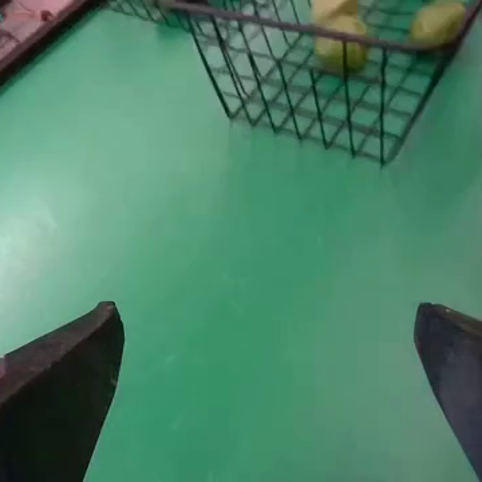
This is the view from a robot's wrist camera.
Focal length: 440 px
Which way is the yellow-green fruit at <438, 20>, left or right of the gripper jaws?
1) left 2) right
2)

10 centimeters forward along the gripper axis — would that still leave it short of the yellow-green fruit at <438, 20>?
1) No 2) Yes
2)

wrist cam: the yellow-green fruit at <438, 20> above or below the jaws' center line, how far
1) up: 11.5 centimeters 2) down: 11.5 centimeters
1)

